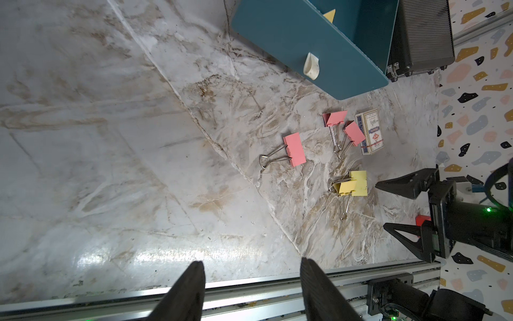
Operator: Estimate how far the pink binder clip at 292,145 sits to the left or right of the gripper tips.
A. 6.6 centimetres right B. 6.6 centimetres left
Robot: A
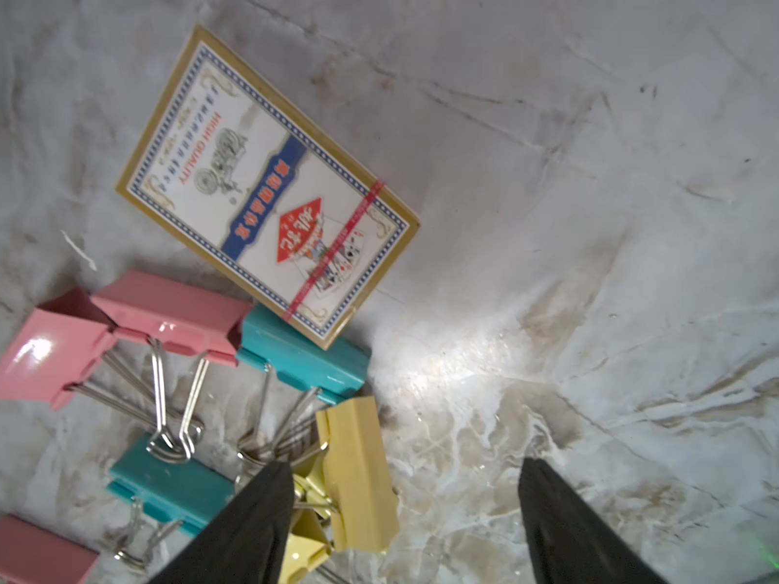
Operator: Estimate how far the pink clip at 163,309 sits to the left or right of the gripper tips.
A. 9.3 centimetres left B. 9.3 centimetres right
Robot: A
